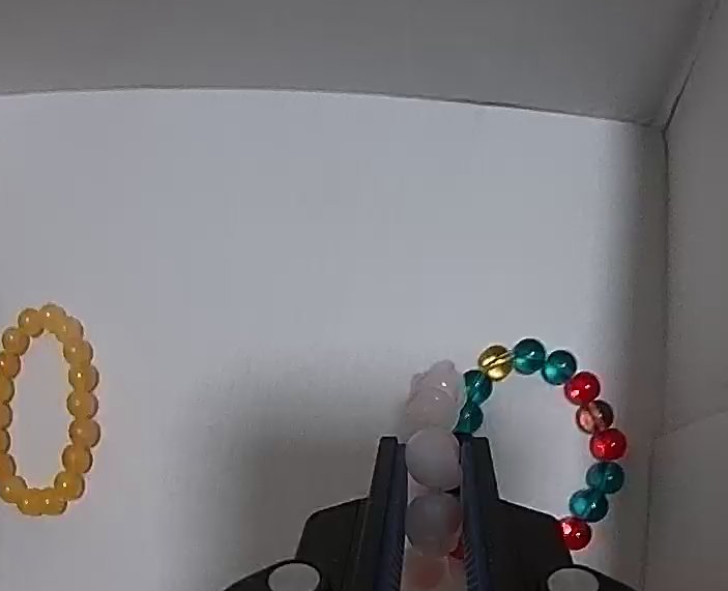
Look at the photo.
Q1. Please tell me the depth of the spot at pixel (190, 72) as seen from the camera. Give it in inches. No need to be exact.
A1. 9 inches or so.

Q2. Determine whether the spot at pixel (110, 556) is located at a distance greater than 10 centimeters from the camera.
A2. Yes.

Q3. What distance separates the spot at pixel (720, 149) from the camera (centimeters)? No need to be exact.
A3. About 14 centimeters.

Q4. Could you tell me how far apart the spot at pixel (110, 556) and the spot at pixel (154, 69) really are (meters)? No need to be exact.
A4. The distance is about 0.18 meters.

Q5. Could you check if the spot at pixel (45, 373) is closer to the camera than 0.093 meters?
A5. No.

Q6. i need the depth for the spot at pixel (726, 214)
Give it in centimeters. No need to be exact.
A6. 14 centimeters or so.

